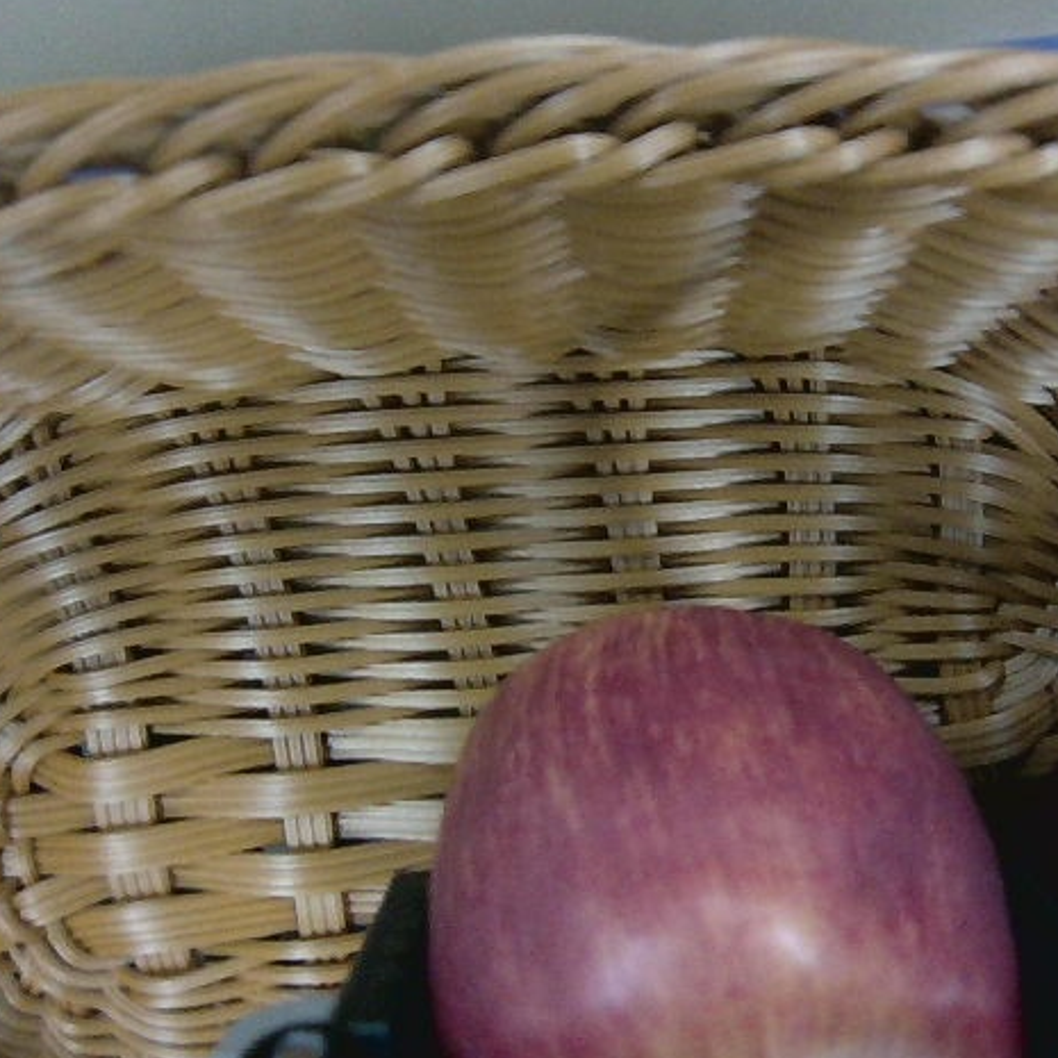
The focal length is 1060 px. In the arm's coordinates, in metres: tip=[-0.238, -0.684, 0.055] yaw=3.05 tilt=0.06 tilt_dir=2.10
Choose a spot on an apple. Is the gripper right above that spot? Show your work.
Apple: at (715, 858)
Where the gripper would land: (682, 806)
Error right in the picture ≈ -0.002 m
Error up in the picture ≈ 0.026 m (measured parallel to the ground, though from here the point appears below the landing spot)
Picture right, in the arm's axes = (cos(yaw), sin(yaw)) = (cos(3.05), sin(3.05)) = (-0.996, 0.091)
Picture up, in the arm's axes = (-sin(yaw), cos(yaw)) = (-0.091, -0.996)
Move = error right × picture right + error up × picture up = -0.002 × (-0.996, 0.091) + 0.026 × (-0.091, -0.996) = (0.000, -0.026) m
Goal = tip + move = (-0.238, -0.684) + (0.000, -0.026) = (-0.238, -0.710) m
Distance to move = √(0.000² + (-0.026)²) = 0.026 m
Lined up (within 0.02 m)? 0.026 ≥ 0.02, so no
